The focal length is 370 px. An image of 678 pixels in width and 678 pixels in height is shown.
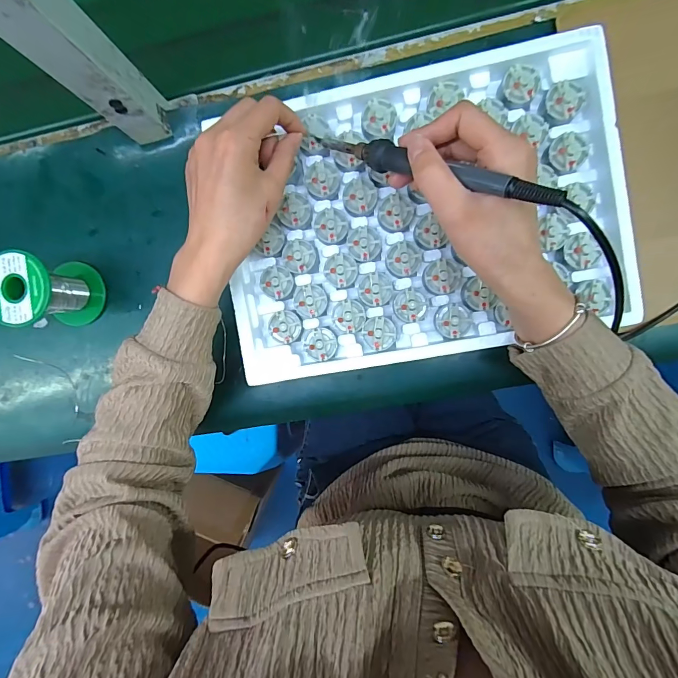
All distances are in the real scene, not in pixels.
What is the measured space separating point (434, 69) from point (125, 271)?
1.181ft

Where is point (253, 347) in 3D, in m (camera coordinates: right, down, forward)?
(-0.080, 0.008, 0.343)

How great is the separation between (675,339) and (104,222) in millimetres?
591

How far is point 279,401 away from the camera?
39.2 cm

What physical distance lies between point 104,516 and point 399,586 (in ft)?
0.68

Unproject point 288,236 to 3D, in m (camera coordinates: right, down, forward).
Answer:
(-0.048, -0.097, 0.349)

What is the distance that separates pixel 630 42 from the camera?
1.235ft

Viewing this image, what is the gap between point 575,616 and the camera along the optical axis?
0.18 m

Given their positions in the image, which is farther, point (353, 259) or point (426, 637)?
point (353, 259)

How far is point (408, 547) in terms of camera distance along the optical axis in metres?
0.24

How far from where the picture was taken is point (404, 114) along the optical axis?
33.4cm

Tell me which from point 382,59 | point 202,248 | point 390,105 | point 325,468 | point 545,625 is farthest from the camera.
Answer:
point 325,468

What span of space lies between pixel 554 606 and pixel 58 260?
52.1 centimetres

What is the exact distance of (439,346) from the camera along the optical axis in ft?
1.07

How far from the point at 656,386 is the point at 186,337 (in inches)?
13.75

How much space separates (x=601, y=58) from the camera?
0.29 m

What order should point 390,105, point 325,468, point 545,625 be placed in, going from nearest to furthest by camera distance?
point 545,625
point 390,105
point 325,468

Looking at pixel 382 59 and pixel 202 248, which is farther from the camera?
pixel 382 59

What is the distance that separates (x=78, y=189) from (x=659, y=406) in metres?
0.57

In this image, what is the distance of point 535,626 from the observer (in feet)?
0.61

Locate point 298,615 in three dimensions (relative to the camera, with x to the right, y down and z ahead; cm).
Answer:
(-2.2, 15.1, 20.1)

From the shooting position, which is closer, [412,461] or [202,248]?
[202,248]

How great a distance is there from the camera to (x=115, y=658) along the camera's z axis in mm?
187
